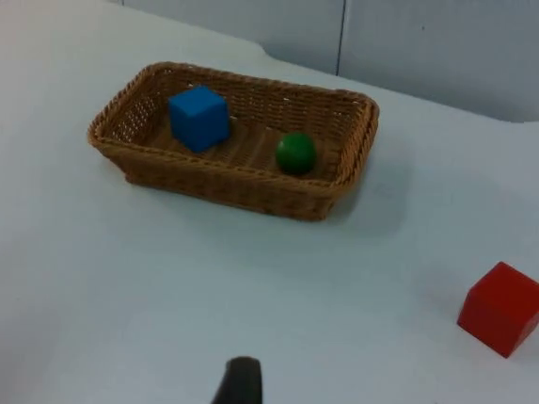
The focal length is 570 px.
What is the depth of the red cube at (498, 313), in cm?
47.6
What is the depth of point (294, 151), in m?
0.62
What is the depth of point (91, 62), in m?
0.87
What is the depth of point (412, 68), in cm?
79.3
